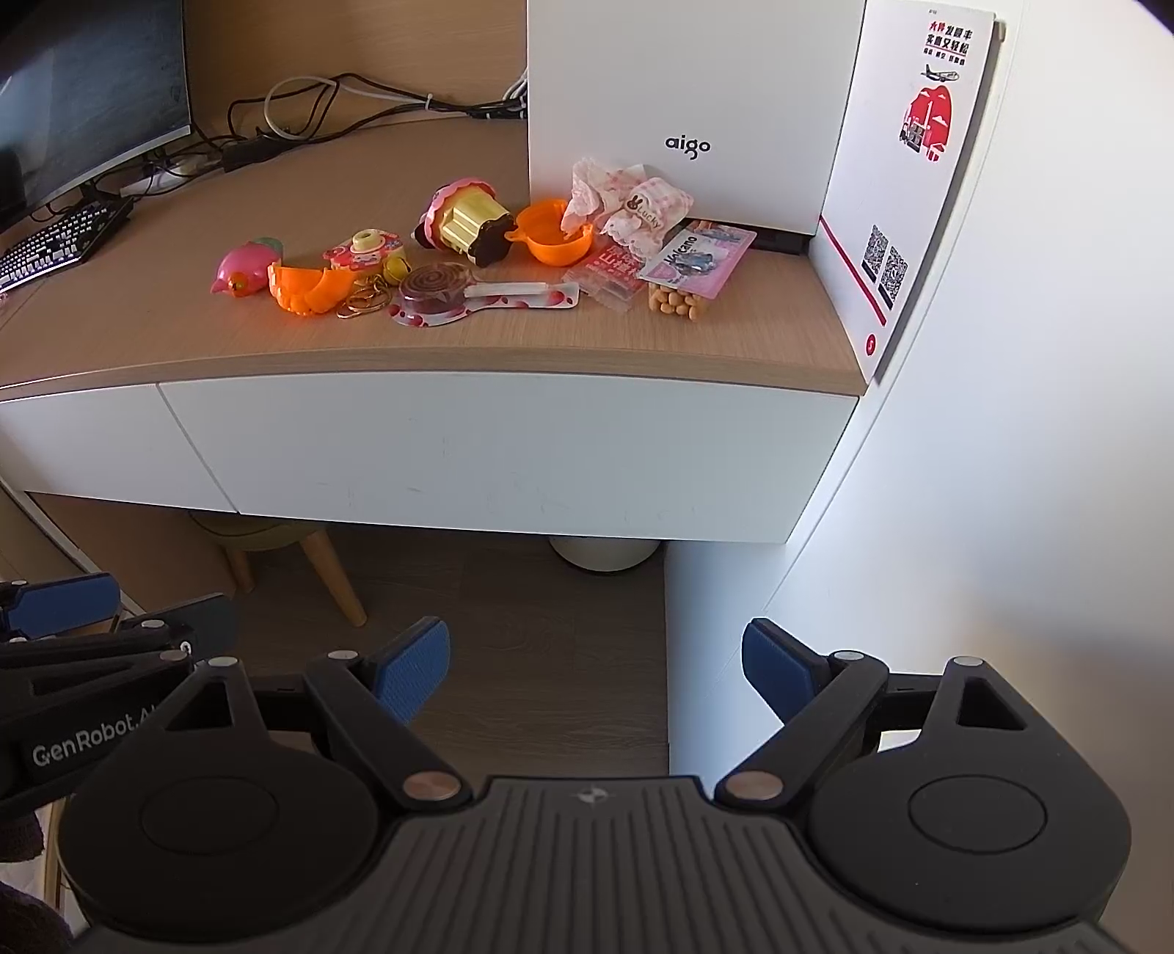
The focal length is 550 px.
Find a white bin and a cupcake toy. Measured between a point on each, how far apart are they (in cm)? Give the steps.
White bin: pixel (604, 553), depth: about 105.6 cm
Cupcake toy: pixel (465, 217), depth: about 30.2 cm
Offset across the image: about 29.3 cm
Depth offset = 105.6 - 30.2 = 75.4 cm
Distance = sqrt(offset across the image^2 + depth offset^2) = sqrt(29.3^2 + 75.4^2) = 80.9 cm
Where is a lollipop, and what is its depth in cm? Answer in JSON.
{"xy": [456, 293], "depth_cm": 29.2}
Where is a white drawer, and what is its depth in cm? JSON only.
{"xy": [507, 456], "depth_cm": 34.8}
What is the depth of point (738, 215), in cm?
34.0
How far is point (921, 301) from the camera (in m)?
0.226
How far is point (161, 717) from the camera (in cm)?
5.9
